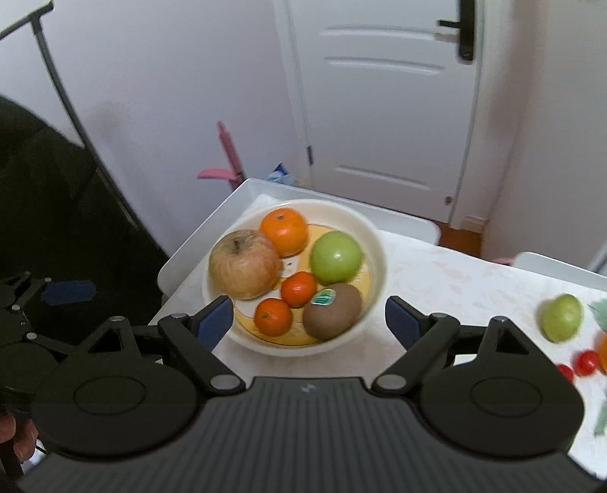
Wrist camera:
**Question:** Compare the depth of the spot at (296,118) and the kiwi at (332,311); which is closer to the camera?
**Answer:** The kiwi at (332,311), I think.

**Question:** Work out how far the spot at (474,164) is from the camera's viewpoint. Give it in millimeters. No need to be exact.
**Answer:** About 1024 mm from the camera.

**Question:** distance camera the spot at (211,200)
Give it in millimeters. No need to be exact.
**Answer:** The depth is 983 mm.

